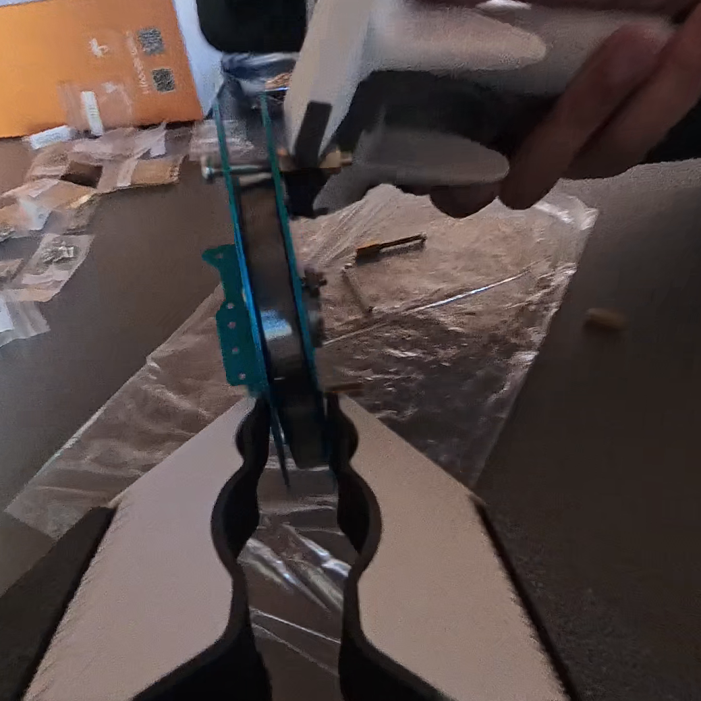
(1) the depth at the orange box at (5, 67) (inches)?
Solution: roughly 17.1 inches
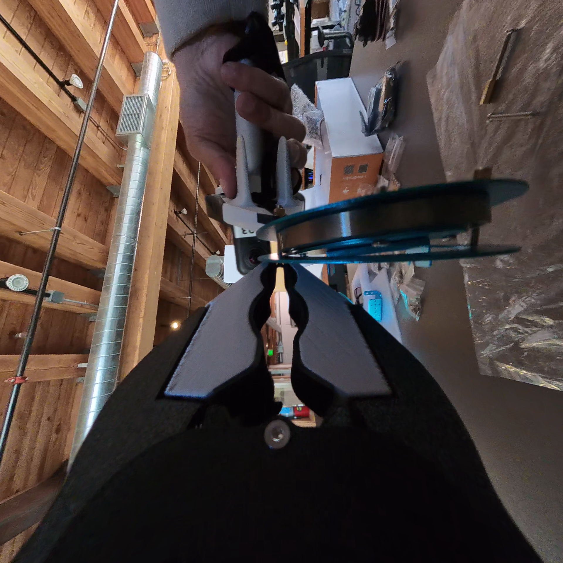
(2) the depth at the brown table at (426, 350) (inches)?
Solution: roughly 11.9 inches
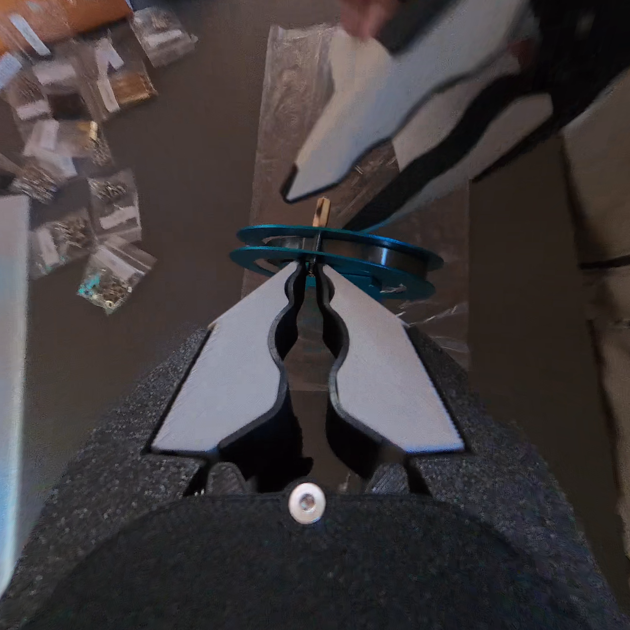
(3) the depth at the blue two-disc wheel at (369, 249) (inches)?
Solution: roughly 5.4 inches
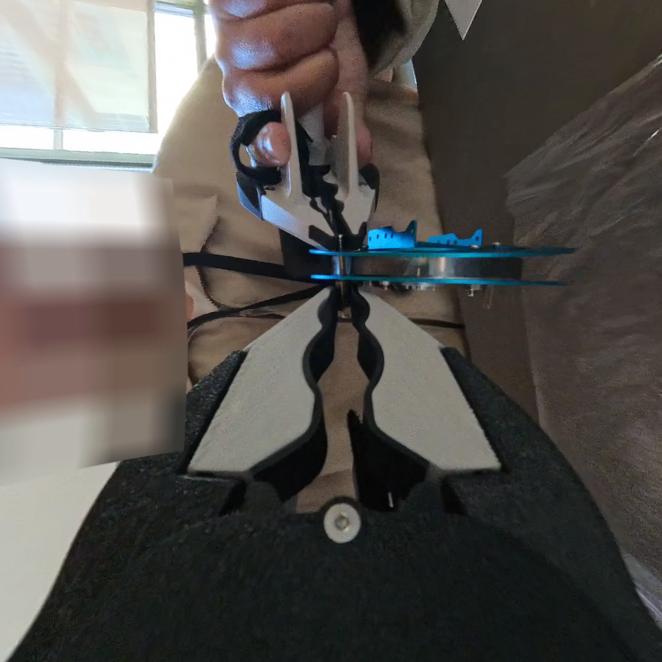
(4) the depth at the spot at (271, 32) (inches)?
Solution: roughly 5.9 inches
